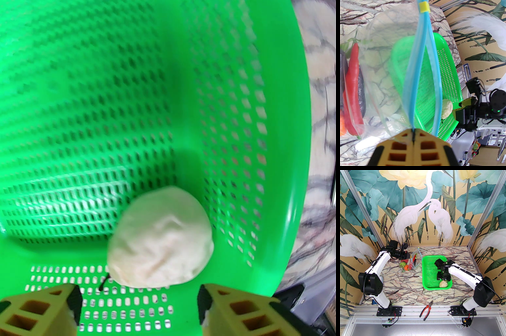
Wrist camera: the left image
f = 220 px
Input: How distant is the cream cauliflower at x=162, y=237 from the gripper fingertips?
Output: around 3.7 centimetres
